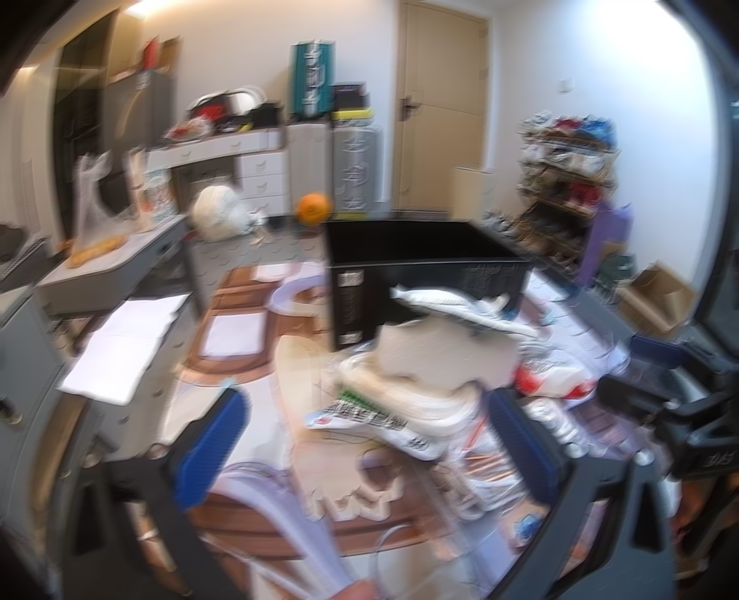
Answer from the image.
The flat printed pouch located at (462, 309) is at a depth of 14 cm.
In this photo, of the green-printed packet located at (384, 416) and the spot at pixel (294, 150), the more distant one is the spot at pixel (294, 150).
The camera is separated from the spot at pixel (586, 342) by 24 cm.
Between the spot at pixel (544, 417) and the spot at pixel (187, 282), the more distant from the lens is the spot at pixel (187, 282).
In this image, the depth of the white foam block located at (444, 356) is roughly 15 cm.
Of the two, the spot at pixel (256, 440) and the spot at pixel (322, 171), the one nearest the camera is the spot at pixel (256, 440).
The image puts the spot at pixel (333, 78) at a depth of 174 cm.
